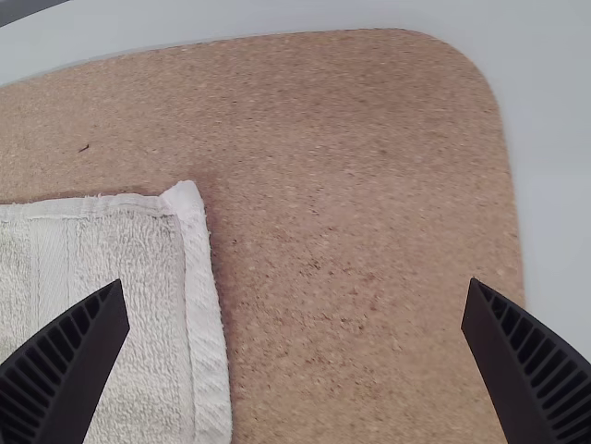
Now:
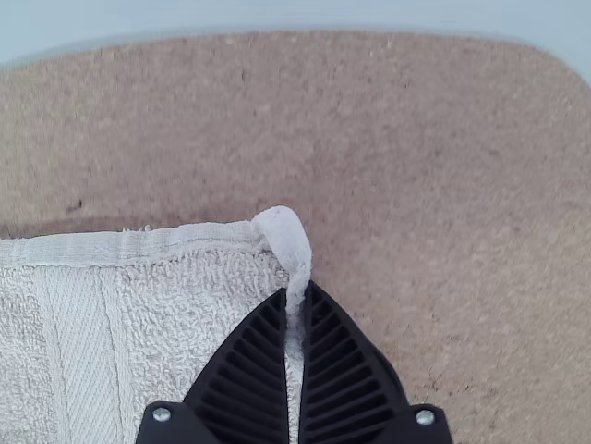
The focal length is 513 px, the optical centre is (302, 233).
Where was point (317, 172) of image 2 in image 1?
[233, 119]
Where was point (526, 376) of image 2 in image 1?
[401, 265]
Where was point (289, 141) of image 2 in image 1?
[217, 102]
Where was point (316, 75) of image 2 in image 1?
[238, 61]
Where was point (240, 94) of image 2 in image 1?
[190, 77]
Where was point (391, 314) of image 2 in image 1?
[280, 209]
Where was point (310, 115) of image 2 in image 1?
[232, 85]
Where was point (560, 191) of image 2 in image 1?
[425, 122]
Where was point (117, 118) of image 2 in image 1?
[115, 97]
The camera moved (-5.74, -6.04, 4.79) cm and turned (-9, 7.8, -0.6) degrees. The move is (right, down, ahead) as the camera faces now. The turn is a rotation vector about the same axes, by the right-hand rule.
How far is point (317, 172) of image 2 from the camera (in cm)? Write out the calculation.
Match in image 1: (233, 119)
Lens distortion: small
With the camera's turn undone = (233, 119) rotated by (9, -7.8, 0.6) degrees = (156, 25)
Parallax in x = 156 - 317 = -161 px
Pixels from centre = 156 - 302 = -146 px
Depth = (focal length × move right - pixels from centre × move ahead) / parallax = (513 × (-5.74) - (-146) × 4.79) / (-161) = (-2944.62 - (-699.34)) / (-161) = -2245.28 / (-161) = 13.9 cm
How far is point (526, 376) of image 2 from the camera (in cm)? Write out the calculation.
Match in image 1: (401, 265)
Lens distortion: too large to triangulate
Depth by eye ≈ 13.5 cm
